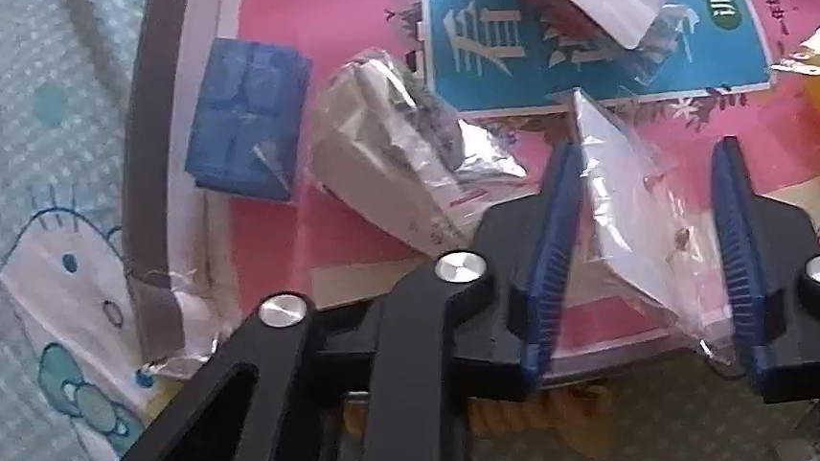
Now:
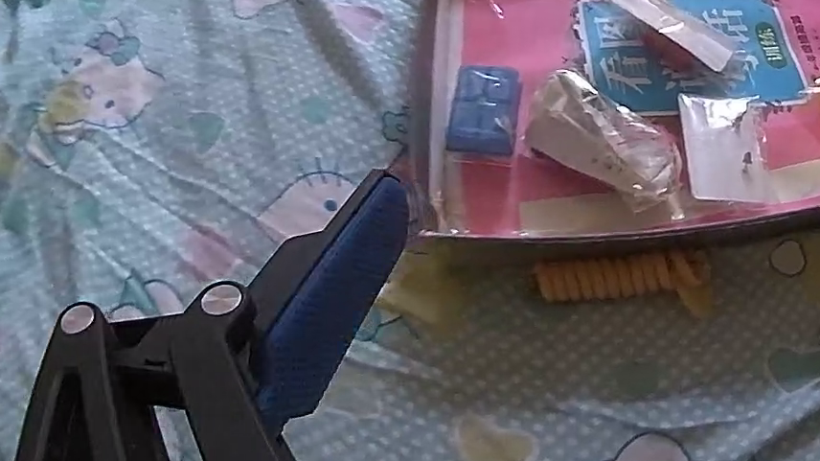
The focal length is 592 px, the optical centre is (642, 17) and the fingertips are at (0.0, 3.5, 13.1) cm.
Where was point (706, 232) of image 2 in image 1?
[579, 367]
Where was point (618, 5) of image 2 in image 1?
out of view
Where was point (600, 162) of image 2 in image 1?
[422, 231]
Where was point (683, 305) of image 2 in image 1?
[568, 444]
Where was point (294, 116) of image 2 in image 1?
[28, 115]
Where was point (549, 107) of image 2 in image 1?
[338, 126]
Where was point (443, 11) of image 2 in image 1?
out of view
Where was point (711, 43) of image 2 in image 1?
out of view
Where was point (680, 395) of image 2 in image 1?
out of view
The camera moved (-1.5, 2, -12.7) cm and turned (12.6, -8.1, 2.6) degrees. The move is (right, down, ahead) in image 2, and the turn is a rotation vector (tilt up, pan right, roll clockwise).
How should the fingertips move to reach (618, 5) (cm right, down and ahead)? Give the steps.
In image 1: out of view, so can't triangulate
Depth ~ 31.2 cm
Right of the camera = (x - centre x) * depth / focal length = (618 - 642) * 31.2 / 592 = -1.3 cm
Down from the camera = (y - centre y) * depth / focal length = (5 - 17) * 31.2 / 592 = -0.6 cm
From the fingertips = (right, down, depth) - fingertips = (-1.3, -0.6, 31.2) - (0.0, 3.5, 13.1) = (-1.3, -4.1, 18.1) cm
Would closing now pinch that exact spot? no
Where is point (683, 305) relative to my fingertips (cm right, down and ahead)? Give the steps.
In image 1: (568, 444)
Lens distortion: too large to triangulate
Depth ~ 23.3 cm
Right of the camera ~ 1.8 cm
Down from the camera ~ 12.4 cm
From the fingertips = (right, down, depth) - fingertips = (1.8, 12.4, 23.3) - (0.0, 3.5, 13.1) = (1.8, 8.9, 10.2) cm
Would closing now pinch that exact spot? no
